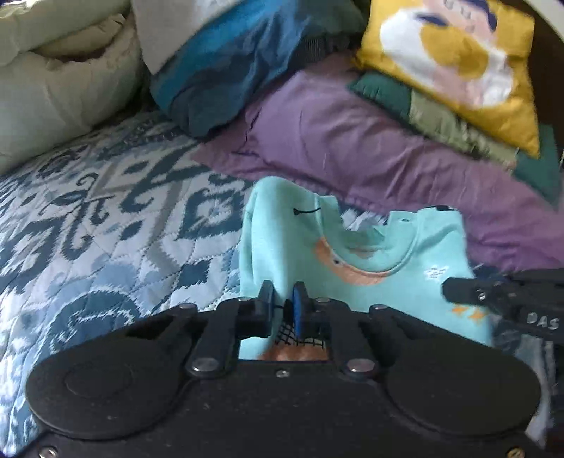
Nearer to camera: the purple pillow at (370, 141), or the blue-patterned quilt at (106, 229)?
blue-patterned quilt
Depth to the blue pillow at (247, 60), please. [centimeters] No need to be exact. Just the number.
37
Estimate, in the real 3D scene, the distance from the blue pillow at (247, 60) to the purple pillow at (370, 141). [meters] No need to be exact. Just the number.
0.24
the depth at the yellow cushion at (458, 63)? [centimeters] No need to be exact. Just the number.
29
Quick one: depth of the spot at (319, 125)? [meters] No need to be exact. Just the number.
0.32
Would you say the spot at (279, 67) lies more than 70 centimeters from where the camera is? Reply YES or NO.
NO
